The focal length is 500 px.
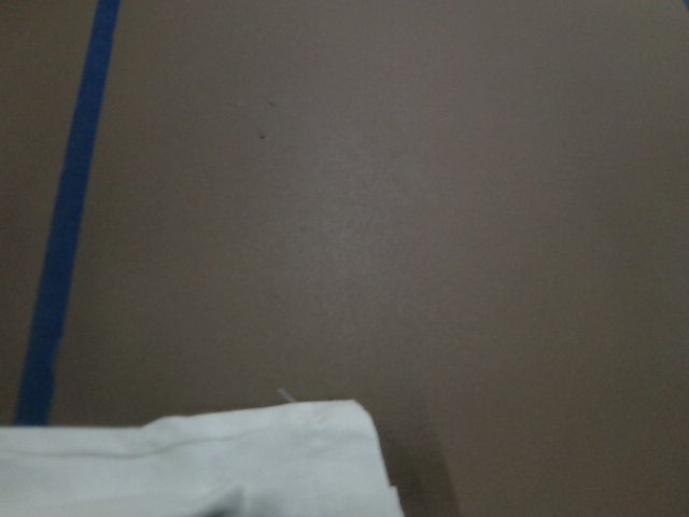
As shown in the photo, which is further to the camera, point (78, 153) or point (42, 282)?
point (78, 153)

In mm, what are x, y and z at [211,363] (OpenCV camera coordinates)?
(-48, 38, 177)

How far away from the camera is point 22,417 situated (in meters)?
0.156

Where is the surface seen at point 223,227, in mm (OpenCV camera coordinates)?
(-50, -12, 203)

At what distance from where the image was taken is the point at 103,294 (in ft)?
0.589

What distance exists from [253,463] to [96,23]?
214 millimetres

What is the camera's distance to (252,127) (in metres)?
0.230

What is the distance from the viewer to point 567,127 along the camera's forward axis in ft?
0.926

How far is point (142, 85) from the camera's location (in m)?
0.227

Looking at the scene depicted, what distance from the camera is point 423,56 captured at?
281 millimetres

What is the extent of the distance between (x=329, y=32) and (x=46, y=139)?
0.501 feet

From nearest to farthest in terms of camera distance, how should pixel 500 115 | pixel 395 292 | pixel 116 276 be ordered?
pixel 116 276 < pixel 395 292 < pixel 500 115

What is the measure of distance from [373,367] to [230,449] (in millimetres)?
59

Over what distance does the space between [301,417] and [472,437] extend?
6.5cm

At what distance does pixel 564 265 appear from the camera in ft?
0.771

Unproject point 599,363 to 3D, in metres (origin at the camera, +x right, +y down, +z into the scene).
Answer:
(0.109, 0.046, 0.214)

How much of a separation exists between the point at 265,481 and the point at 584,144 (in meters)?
0.240

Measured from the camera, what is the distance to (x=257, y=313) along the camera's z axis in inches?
7.46

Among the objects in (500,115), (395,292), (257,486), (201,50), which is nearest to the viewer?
(257,486)

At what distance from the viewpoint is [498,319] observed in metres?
0.213

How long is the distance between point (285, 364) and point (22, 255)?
0.337 feet

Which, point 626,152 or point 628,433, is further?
point 626,152

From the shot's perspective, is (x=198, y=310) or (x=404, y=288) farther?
(x=404, y=288)
